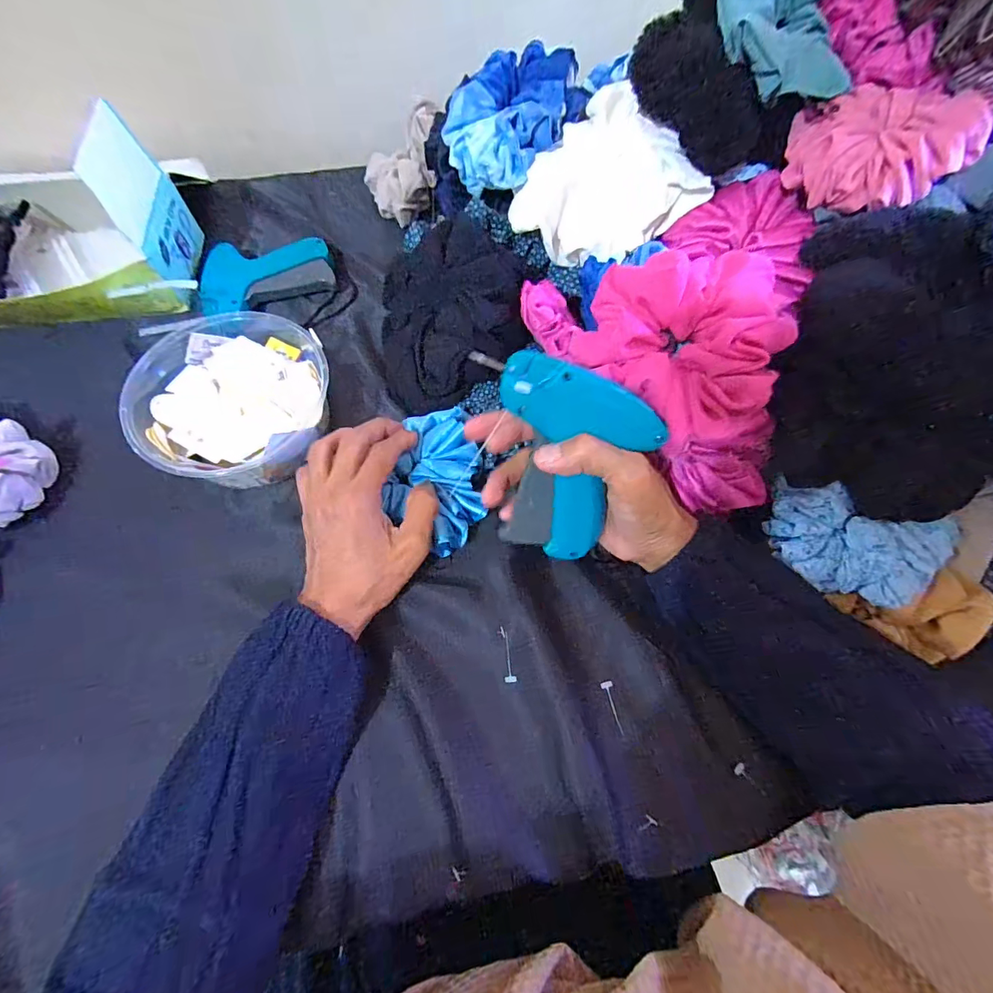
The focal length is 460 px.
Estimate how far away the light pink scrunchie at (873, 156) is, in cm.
28.3
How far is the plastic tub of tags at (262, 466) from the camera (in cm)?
36.1
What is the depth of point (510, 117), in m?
0.344
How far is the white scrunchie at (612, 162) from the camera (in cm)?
34.7
